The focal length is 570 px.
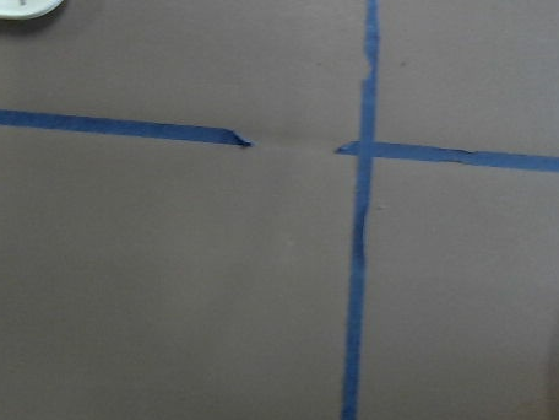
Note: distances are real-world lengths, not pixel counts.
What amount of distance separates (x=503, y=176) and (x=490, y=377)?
0.422 feet

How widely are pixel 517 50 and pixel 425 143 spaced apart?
0.288ft

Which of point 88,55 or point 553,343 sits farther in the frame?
point 553,343

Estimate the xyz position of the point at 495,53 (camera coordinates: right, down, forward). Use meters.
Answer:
(0.142, -0.103, 0.377)

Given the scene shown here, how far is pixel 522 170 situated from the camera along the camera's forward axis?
37.9 cm

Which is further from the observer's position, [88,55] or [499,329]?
[499,329]

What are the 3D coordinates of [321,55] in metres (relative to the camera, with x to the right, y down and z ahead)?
(0.027, -0.100, 0.364)

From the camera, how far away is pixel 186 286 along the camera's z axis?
0.356 meters

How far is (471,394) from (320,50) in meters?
0.239

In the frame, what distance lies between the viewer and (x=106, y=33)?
349 mm

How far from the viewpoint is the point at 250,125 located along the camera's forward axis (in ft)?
1.180

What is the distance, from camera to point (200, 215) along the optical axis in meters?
0.357

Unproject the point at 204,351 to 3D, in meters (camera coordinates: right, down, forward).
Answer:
(-0.047, 0.088, 0.357)

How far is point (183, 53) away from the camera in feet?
1.164

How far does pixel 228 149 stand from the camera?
0.358 meters

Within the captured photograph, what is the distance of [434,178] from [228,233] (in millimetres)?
137

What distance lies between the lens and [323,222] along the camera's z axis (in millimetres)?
365

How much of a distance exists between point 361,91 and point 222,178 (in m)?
0.106

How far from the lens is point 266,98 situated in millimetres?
361

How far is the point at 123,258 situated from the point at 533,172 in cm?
27.0

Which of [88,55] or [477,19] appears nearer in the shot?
[88,55]
